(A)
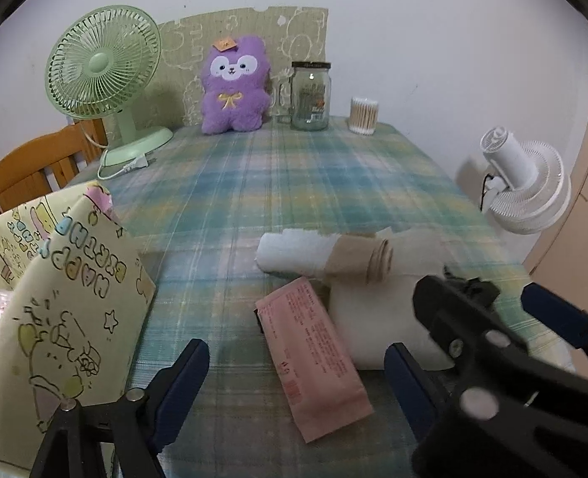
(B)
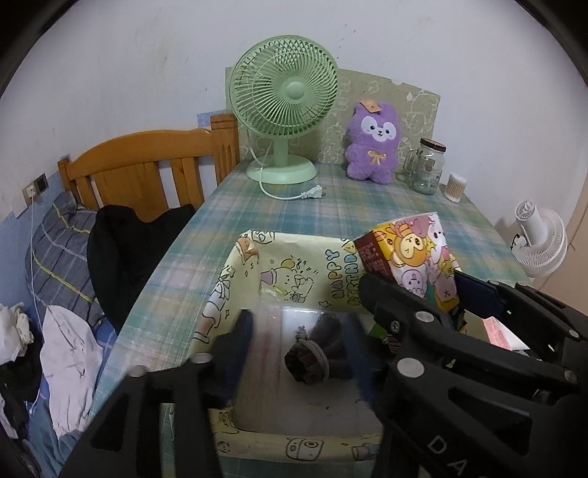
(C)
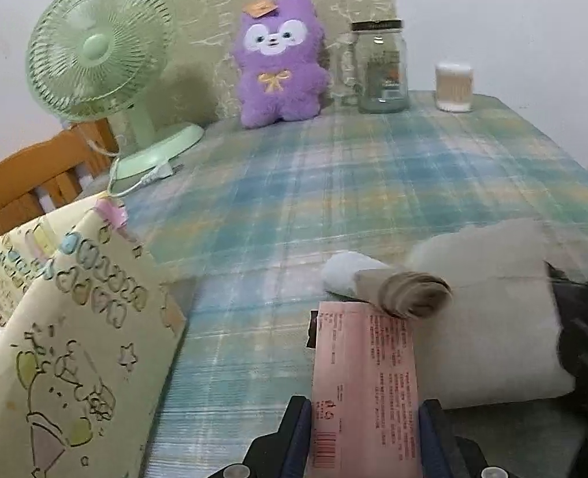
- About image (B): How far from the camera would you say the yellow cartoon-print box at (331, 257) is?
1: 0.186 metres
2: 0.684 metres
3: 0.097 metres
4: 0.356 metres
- 1
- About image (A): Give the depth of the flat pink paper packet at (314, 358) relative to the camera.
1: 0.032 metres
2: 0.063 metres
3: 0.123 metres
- 3
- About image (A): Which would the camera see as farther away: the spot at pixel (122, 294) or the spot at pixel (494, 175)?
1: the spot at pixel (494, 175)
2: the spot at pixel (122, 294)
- 1
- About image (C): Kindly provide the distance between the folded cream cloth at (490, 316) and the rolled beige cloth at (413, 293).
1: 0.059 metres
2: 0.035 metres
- 2
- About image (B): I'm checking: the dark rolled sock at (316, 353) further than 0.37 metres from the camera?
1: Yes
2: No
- 2
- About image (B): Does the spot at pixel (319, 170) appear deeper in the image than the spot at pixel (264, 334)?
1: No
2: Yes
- 2
